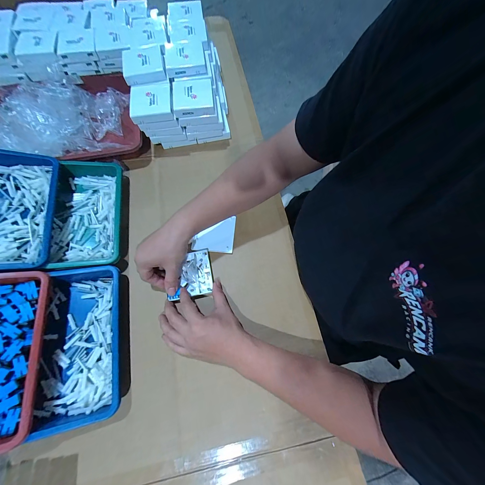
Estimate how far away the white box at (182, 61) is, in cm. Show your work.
Edges: (164, 59), (205, 59)
Actual size ≈ 9.3 cm
Size in pixels = 205 - 164 = 41 px
Focal length ≈ 210 px
Depth = focal length · actual size / size in pixels = 210 · 9.3 / 41 = 47.6 cm
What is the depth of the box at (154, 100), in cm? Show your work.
Edges: (129, 106), (171, 100)
Actual size ≈ 9.3 cm
Size in pixels = √((171 - 129)² + (106 - 100)²) = 42 px
Depth = focal length · actual size / size in pixels = 210 · 9.3 / 42 = 46.5 cm
